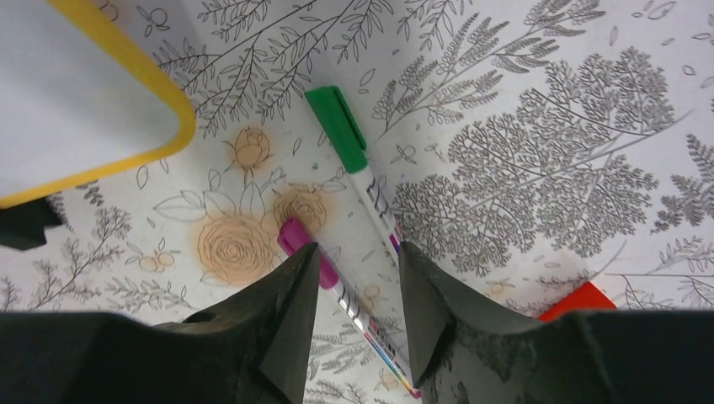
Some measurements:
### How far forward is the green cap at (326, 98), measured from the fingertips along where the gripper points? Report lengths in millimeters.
The green cap at (326, 98) is 53mm ahead.

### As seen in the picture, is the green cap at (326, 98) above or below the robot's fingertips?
In the picture, the green cap at (326, 98) is above the robot's fingertips.

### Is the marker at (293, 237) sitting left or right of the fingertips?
Should be left.

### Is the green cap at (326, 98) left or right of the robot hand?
Looks like left.

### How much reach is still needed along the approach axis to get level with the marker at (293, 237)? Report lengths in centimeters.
Roughly 2.1cm.

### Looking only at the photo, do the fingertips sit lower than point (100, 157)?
Yes.

